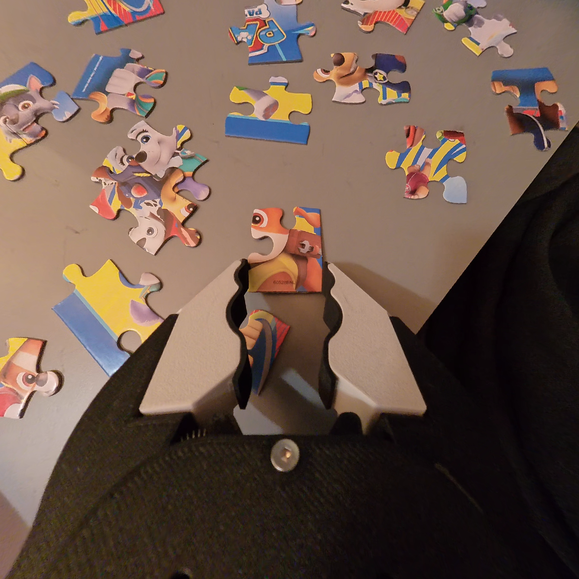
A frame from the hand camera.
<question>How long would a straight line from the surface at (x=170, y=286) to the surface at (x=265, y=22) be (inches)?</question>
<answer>roughly 8.9 in</answer>
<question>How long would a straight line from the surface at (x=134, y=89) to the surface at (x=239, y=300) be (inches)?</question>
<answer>roughly 7.8 in</answer>
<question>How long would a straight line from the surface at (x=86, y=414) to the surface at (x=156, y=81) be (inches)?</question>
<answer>roughly 9.1 in</answer>
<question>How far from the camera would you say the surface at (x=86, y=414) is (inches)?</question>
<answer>roughly 2.4 in</answer>
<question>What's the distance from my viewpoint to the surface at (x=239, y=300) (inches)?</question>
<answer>roughly 4.1 in</answer>
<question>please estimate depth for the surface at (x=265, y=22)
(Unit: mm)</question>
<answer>roughly 197 mm</answer>
